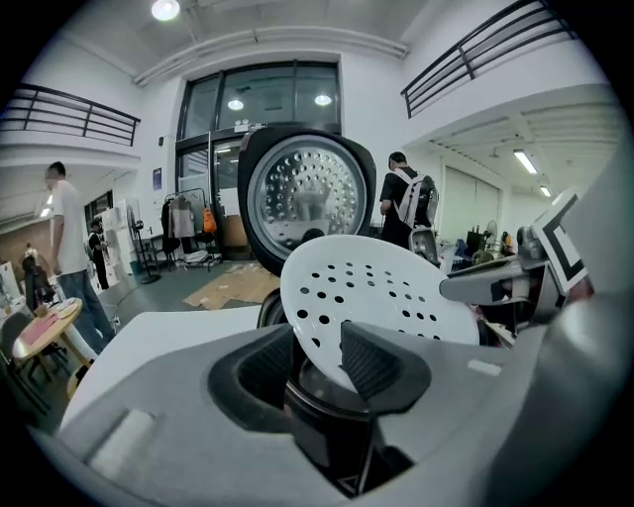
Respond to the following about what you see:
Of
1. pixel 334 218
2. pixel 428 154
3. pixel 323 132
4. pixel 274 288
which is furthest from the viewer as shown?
pixel 428 154

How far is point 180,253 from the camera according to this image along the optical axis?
2619mm

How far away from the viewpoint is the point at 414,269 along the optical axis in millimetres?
156

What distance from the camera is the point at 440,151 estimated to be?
227.6cm

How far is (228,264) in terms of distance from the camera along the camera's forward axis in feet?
8.908

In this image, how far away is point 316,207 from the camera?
26.8 centimetres

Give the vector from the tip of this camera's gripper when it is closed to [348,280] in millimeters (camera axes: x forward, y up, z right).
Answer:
(42, 23, 27)

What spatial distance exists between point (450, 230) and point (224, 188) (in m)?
5.163

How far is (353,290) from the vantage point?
0.146m

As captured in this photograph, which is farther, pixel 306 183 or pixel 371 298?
pixel 306 183

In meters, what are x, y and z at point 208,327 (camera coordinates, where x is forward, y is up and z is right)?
(0.390, -0.244, -0.340)

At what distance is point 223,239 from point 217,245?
0.175m

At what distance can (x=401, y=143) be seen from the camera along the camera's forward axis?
2258 mm

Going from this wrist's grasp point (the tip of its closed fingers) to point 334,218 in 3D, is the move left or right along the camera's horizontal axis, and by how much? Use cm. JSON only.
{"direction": "right", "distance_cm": 3.1}

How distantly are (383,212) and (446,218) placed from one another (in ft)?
9.605

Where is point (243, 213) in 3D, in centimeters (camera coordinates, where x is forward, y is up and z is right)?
(21.0, 5.8, -10.8)

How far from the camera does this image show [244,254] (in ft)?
9.727

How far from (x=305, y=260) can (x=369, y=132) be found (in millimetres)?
3160

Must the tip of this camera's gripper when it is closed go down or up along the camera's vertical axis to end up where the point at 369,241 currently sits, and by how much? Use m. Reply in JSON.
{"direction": "up", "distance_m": 0.066}

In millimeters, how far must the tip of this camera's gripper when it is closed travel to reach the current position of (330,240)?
81

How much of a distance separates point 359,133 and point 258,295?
10.187 feet

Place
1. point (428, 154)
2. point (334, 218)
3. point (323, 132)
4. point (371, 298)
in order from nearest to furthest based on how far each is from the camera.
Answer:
1. point (371, 298)
2. point (323, 132)
3. point (334, 218)
4. point (428, 154)

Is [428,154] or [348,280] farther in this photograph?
[428,154]

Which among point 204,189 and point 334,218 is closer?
point 334,218

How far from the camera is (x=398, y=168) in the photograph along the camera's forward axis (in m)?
1.153

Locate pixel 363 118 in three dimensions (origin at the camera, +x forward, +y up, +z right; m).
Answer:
(2.107, 2.425, 0.881)

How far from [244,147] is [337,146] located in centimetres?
15.5
